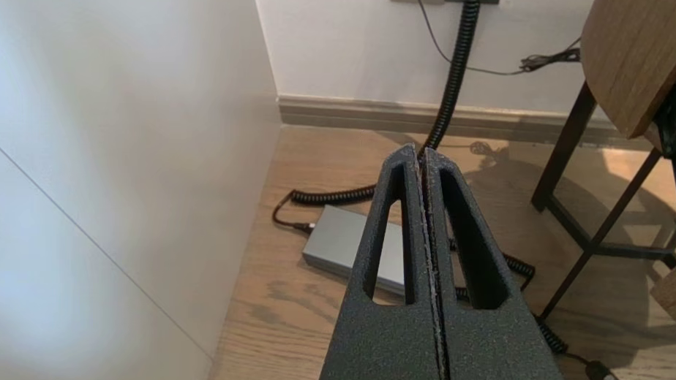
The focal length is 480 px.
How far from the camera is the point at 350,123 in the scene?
957mm

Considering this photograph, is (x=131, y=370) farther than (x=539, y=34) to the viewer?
No

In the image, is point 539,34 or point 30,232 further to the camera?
point 539,34

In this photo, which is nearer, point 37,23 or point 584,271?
point 37,23

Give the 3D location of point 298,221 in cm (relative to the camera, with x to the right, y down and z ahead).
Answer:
(-6.9, 5.7, 87.0)

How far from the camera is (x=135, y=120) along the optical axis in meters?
0.504

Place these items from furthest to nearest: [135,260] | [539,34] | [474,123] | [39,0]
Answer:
1. [474,123]
2. [539,34]
3. [135,260]
4. [39,0]

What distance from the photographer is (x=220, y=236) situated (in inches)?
29.28

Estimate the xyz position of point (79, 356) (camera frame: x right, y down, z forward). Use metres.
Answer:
(-0.238, 0.154, 0.463)

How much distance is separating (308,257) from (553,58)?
519 millimetres

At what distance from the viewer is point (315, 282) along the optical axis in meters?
0.803

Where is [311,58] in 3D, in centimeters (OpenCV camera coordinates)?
(-4.6, -23.6, 85.0)

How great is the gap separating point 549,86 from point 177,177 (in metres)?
0.628

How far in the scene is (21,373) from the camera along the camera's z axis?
0.398 m

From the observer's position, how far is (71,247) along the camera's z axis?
437 millimetres

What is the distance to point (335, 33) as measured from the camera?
794 mm

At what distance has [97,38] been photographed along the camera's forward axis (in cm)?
43.5

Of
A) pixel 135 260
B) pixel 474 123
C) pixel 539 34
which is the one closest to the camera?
pixel 135 260

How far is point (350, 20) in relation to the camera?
766mm

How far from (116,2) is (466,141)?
2.222 feet

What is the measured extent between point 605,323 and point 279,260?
0.546 metres

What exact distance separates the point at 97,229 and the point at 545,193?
0.675 metres

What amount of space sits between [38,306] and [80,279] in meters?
0.049
